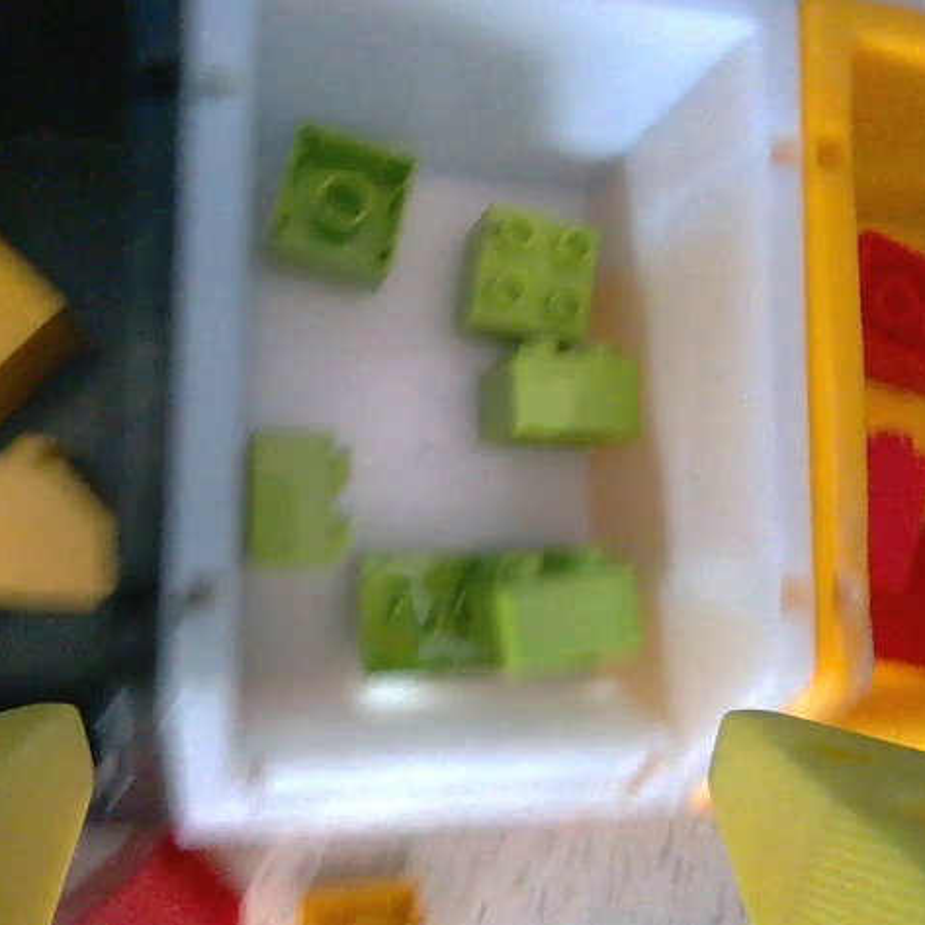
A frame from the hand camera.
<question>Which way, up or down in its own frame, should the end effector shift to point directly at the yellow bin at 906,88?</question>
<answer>Up.</answer>
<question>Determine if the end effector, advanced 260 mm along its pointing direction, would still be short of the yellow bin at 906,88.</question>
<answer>No.</answer>
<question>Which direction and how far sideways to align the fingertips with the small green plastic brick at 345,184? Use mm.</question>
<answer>14 mm to the left.</answer>
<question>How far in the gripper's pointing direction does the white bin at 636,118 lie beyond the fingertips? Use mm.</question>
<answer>138 mm.</answer>
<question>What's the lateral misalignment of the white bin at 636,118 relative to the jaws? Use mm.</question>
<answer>57 mm to the right.</answer>
